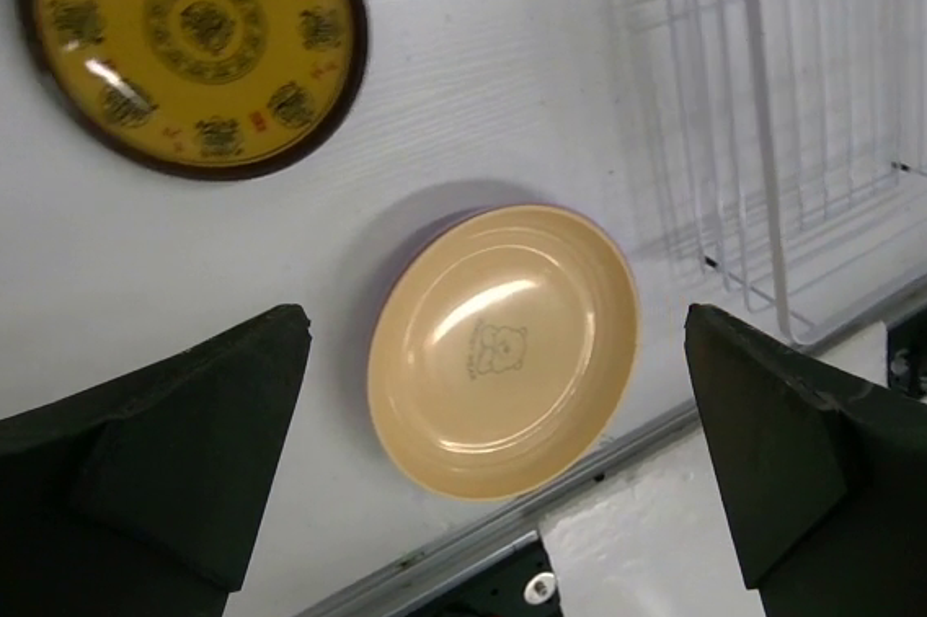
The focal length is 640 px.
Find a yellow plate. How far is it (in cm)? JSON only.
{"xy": [503, 346], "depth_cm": 43.2}
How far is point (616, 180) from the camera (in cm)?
45.4
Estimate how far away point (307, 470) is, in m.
0.404
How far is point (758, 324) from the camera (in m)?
0.556
